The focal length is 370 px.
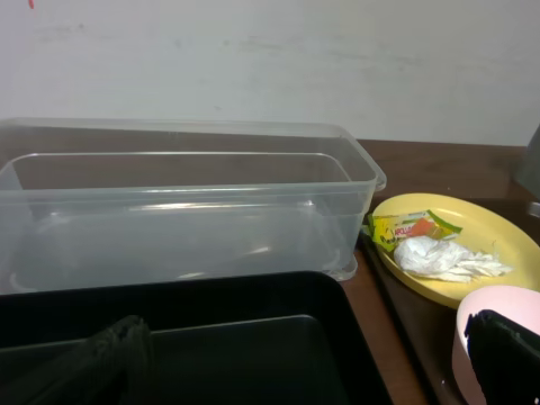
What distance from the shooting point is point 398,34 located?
54.3cm

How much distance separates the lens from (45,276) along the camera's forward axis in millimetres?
290

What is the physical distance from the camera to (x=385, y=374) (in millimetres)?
262

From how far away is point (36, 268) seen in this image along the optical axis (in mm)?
284

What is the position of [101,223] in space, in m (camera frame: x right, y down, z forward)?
(-0.116, 0.014, 0.266)

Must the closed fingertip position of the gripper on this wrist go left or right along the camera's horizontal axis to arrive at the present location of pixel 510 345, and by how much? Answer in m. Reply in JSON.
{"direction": "right", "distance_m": 0.040}

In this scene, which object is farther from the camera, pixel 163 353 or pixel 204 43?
pixel 204 43

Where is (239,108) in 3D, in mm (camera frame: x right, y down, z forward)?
(-48, -148, 583)

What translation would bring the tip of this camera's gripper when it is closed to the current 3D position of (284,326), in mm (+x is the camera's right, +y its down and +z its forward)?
(3, 65, 196)

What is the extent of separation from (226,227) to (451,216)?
0.961ft

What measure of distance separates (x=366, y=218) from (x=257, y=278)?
0.612 ft

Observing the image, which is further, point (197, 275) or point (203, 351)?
point (197, 275)

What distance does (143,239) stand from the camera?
0.280 meters

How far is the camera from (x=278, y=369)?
26.0cm

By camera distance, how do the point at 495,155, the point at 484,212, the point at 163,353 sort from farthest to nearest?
the point at 495,155, the point at 484,212, the point at 163,353

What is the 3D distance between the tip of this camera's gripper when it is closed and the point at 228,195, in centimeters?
17.8

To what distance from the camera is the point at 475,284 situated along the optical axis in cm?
33.9

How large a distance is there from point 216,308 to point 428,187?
14.30 inches

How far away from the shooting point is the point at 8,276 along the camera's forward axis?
286 mm

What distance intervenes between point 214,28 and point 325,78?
17.9cm

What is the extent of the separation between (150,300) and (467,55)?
598 mm

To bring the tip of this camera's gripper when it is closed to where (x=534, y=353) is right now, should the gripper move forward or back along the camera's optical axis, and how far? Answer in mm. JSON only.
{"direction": "back", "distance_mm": 32}

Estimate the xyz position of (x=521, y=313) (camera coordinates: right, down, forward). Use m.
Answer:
(0.196, 0.087, 0.265)

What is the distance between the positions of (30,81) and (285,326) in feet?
1.629

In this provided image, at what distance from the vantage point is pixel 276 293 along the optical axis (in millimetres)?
290

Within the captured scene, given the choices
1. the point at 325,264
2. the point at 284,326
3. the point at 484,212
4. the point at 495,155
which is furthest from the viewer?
the point at 495,155

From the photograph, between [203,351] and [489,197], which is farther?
[489,197]
